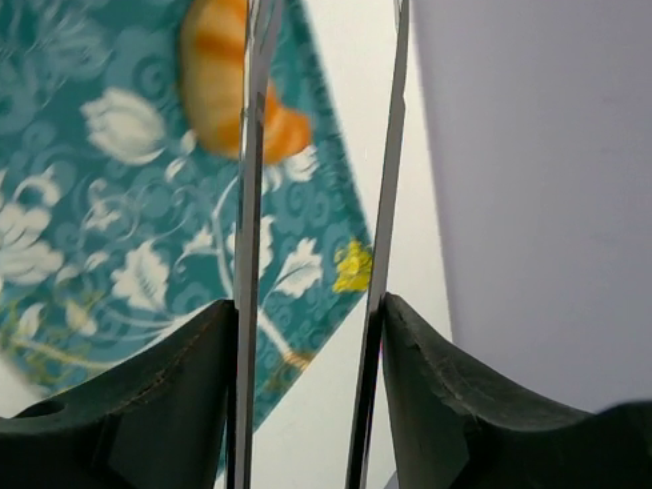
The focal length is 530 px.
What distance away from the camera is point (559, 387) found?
0.627 meters

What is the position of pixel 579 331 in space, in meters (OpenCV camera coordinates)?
(0.275, 0.094, 0.569)

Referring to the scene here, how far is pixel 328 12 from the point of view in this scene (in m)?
0.392

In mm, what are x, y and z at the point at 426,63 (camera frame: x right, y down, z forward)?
(98, -178, 515)

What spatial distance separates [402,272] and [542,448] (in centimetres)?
50.8

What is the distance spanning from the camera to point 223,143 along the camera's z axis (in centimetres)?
30.2

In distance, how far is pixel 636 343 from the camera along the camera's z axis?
1.751 ft

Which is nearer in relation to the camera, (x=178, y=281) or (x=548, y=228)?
(x=178, y=281)

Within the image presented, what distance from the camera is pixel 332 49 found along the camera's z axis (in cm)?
40.2

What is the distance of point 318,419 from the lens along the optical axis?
465mm

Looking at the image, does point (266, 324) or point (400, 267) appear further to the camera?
point (400, 267)

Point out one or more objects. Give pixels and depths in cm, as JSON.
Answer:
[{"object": "croissant", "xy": [224, 83], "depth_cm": 28.2}]

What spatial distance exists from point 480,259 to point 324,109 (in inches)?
11.68

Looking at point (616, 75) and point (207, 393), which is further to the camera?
point (616, 75)

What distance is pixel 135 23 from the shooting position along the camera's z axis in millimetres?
270

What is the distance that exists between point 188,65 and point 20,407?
0.194 meters

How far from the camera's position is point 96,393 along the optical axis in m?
0.081

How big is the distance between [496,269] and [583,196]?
13.7 centimetres
